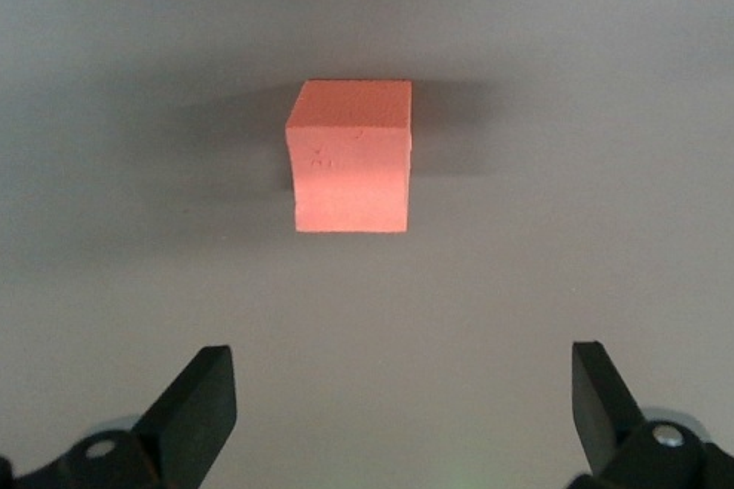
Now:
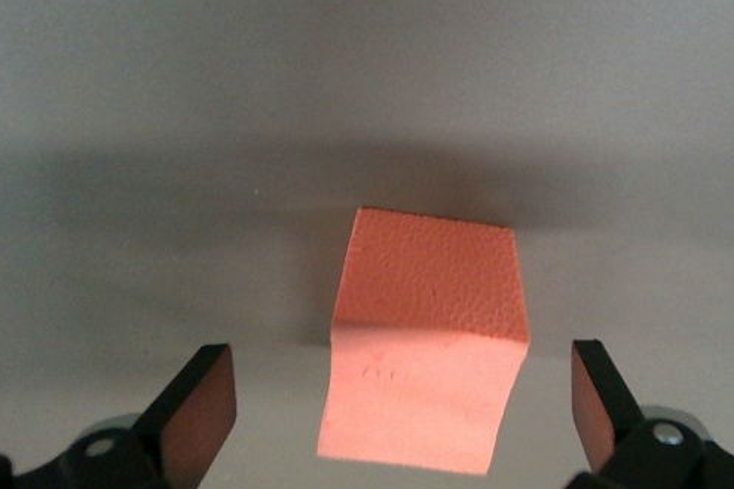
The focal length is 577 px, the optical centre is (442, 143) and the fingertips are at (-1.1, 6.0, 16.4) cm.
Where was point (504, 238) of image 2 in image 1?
[404, 85]
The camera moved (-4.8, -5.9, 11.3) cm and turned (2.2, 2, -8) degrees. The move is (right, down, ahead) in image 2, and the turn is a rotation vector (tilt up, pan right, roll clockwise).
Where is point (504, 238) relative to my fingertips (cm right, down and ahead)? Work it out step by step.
In image 1: (404, 85)
Lens distortion: small
Corrected for the turn = (404, 85) rotated by (-2.2, -2, 8) degrees = (391, 101)
Disparity in y = 101 - 238 = -137 px
Pixels from centre = 101 - 143 = -42 px
Depth = (focal length × move down - pixels from centre × move ahead) / disparity = (577 × (-5.9) - (-42) × 11.3) / (-137) = (-3404.3 - (-474.6)) / (-137) = -2929.7 / (-137) = 21.4 cm
Right of the camera = (x - centre x) × depth / focal length = (504 - 442) × 21.4 / 577 = 2.3 cm
Down from the camera = (y - centre y) × depth / focal length = (238 - 143) × 21.4 / 577 = 3.5 cm
From the fingertips = (right, down, depth) - fingertips = (2.3, 3.5, 21.4) - (-1.1, 6.0, 16.4) = (3.4, -2.5, 5.0) cm
Would closing now pinch that exact spot? no
